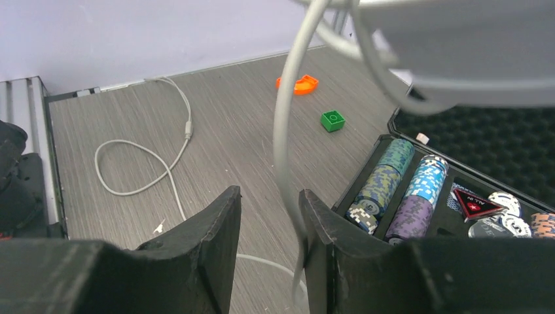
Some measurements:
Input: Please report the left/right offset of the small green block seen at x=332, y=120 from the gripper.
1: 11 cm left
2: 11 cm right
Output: 2
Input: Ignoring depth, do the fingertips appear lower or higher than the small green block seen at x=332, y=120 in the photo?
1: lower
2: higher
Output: 1
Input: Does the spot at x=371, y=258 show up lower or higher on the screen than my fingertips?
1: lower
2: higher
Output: 1
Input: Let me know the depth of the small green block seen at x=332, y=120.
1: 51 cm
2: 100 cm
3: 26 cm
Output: 1
